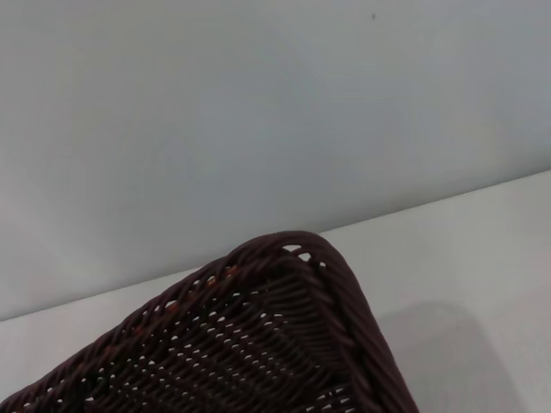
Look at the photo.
### How far does the camera sit from the surface at (373, 46)?
a: 0.840 meters
b: 0.534 meters
c: 0.340 meters
d: 1.321 meters
c

### How far does the camera sit from the table at (482, 250)?
a: 0.367 meters
b: 0.699 meters
a

### How far does the camera sit from the pale wall at (258, 104)?
a: 0.179 meters
b: 0.373 meters
b

### How far does the camera sit from the surface at (101, 46)?
a: 0.173 meters
b: 0.245 meters
c: 0.346 meters
d: 0.488 meters
c

### How far does the camera sit from the surface at (433, 144)?
a: 0.730 meters
b: 0.397 meters
b

